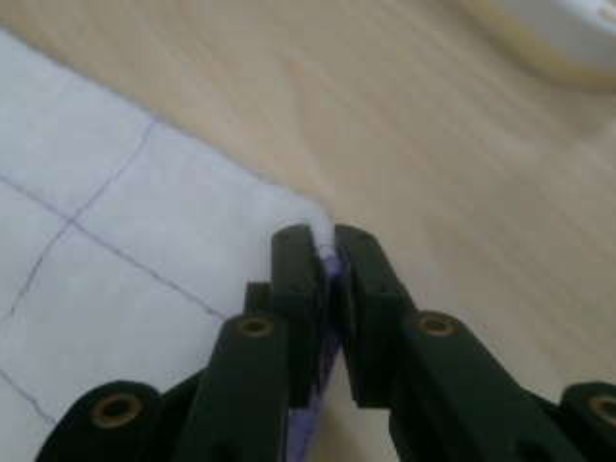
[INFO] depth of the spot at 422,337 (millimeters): 66
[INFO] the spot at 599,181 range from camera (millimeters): 152
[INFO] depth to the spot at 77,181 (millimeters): 127
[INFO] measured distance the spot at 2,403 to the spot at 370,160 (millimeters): 128
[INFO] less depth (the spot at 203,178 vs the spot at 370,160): spot at 203,178
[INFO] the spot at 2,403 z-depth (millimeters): 91
